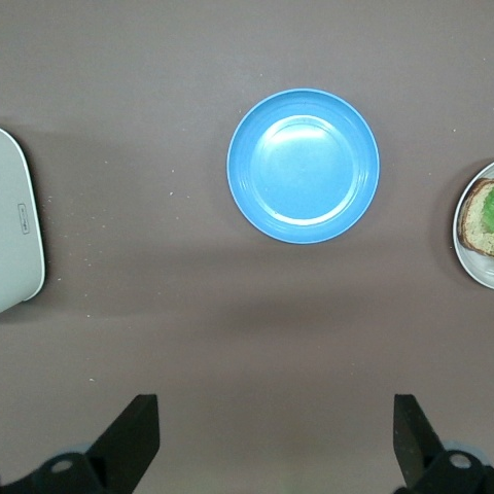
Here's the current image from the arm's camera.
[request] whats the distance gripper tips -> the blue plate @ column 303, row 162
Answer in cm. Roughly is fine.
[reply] 41 cm
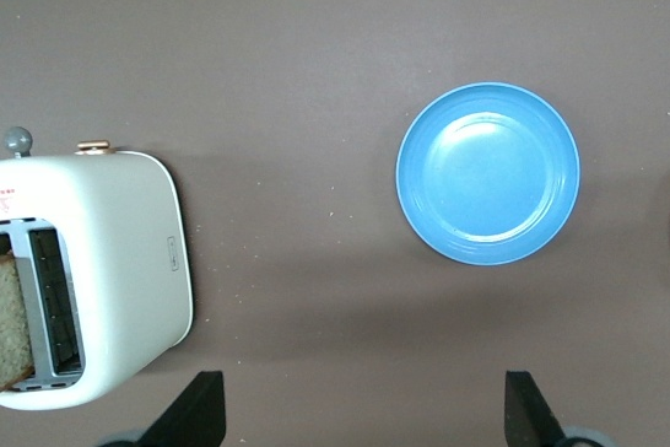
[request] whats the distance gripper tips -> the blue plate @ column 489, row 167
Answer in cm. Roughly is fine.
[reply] 40 cm
